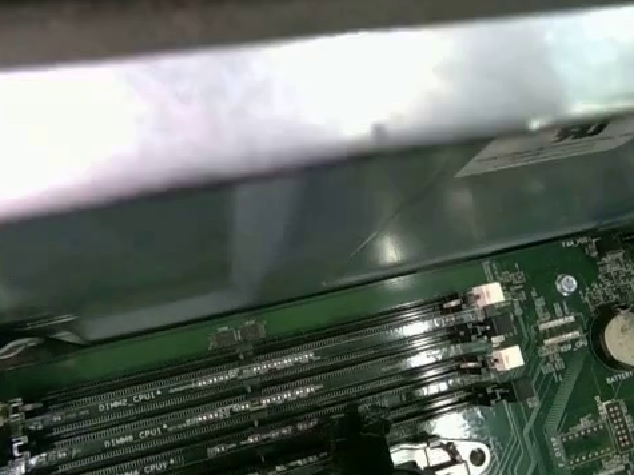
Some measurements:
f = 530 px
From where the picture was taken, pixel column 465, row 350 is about 18cm away.
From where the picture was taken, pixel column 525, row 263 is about 19cm away.
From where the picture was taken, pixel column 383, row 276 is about 18cm away.
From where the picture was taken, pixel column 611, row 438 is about 18cm away.
